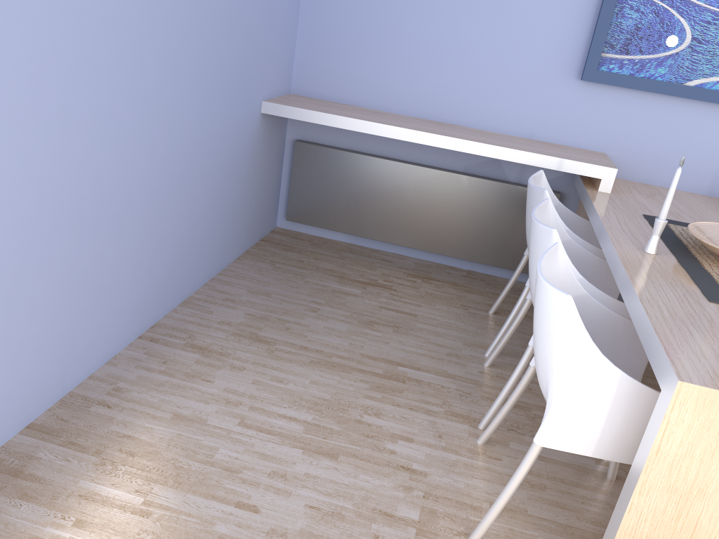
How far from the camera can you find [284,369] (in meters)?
2.47

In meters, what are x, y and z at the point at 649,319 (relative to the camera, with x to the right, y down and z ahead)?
(0.76, 0.13, 1.64)

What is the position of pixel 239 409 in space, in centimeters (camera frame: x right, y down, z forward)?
(-42, 49, 219)

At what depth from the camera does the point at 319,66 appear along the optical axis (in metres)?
3.61

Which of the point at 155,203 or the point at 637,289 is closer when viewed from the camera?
the point at 637,289

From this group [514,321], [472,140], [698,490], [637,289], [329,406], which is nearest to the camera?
[698,490]

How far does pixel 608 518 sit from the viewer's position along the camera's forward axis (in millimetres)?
1963

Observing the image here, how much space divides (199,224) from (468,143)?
137 cm

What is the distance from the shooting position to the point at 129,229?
2283mm

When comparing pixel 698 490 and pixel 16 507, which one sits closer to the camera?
pixel 698 490

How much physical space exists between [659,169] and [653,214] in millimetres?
758

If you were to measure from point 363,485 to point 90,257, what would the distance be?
1.16 metres

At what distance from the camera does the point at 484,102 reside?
3.47 m

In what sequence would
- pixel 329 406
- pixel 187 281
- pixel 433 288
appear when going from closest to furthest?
pixel 329 406
pixel 187 281
pixel 433 288

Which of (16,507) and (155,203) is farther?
(155,203)

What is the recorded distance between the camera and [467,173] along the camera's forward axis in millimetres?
3593

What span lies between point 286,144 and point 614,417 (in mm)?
2741

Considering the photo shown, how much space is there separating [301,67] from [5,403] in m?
2.49

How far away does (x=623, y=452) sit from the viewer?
161cm

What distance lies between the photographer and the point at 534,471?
2121mm

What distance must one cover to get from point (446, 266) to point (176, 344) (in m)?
1.84

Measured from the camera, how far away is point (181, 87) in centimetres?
242

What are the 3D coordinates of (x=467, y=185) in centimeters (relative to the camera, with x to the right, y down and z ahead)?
(62, -48, 357)
